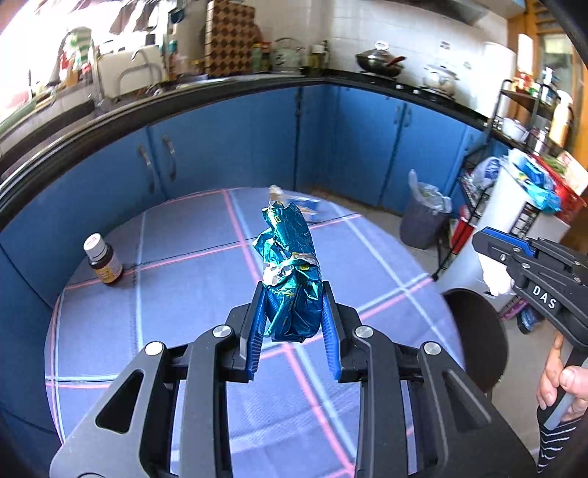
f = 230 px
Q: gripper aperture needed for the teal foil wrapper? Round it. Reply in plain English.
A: That'd be about 1 inch.
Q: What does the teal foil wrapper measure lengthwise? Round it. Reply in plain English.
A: I'd guess 3 inches.
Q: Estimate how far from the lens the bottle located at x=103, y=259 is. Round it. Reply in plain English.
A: 9 inches.
